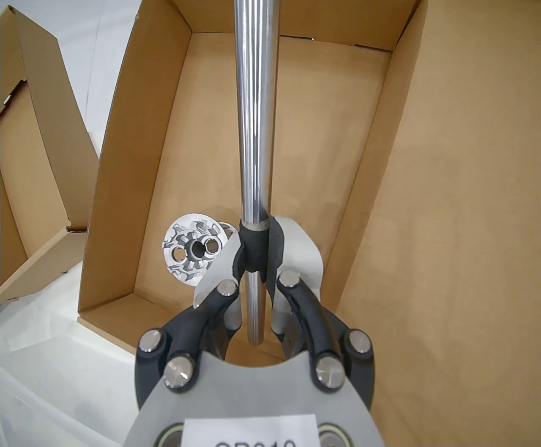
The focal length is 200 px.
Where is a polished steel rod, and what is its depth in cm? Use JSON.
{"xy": [255, 106], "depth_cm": 7.7}
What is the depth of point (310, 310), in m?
0.073
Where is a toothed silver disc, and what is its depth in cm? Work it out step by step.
Location: (193, 249)
Endpoints: (171, 272), (210, 217)
Size in the image = √((210 - 171)² + (272 - 217)²) = 67 px
Physical size ≈ 5.3 cm
Depth = focal length · physical size / size in the image = 200 · 5.3 / 67 = 15.8 cm
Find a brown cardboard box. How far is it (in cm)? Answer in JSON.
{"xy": [119, 168], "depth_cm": 17.5}
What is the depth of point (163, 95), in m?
0.193
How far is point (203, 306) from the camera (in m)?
0.077
